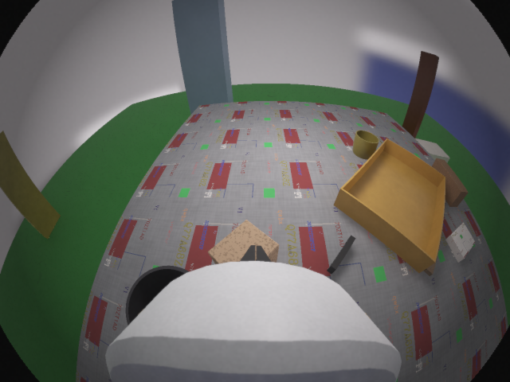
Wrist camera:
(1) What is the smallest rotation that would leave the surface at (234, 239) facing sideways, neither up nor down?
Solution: ~90 degrees
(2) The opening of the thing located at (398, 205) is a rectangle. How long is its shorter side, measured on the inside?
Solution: ~25.5 cm
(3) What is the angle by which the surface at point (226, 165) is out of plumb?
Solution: ~90 degrees
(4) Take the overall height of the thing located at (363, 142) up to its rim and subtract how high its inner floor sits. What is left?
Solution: ~6.5 cm
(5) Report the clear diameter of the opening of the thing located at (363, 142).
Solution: ~7.7 cm
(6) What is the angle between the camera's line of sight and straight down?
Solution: ~44 degrees
